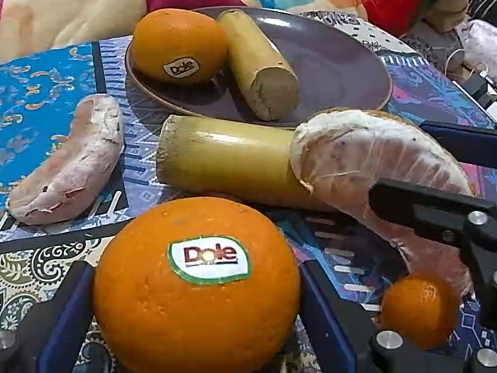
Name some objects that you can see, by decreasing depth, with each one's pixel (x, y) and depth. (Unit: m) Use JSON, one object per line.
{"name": "dark round plate", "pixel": [333, 69], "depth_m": 0.266}
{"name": "yellow tube", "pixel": [245, 162], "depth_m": 0.161}

